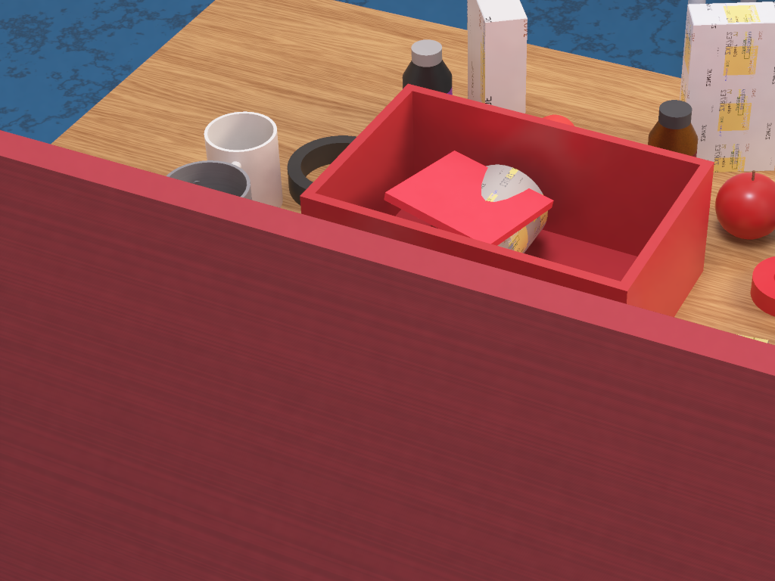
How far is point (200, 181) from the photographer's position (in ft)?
5.159

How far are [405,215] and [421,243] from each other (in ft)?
0.692

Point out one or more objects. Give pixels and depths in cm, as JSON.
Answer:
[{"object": "box", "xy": [731, 83], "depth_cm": 165.9}]

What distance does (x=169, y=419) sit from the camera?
0.995 meters

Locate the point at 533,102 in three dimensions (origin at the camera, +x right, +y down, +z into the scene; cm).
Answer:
(15.2, -19.6, 183.2)

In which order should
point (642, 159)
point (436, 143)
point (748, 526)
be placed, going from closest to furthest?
point (748, 526) → point (642, 159) → point (436, 143)

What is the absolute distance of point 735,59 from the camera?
1643mm

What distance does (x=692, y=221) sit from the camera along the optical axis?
1515mm

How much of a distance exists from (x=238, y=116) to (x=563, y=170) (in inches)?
12.58

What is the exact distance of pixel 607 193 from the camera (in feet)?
5.222

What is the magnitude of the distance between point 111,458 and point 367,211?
1.626ft

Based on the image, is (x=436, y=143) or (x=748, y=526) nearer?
(x=748, y=526)

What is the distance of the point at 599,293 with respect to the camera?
140.7 cm

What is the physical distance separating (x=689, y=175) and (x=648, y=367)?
0.758 metres

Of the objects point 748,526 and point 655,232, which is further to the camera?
point 655,232

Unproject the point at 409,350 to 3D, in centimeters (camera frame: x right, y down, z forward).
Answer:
(1.1, 3.0, 87.2)

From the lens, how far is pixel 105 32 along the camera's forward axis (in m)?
3.348

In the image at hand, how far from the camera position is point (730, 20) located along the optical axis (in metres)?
1.624
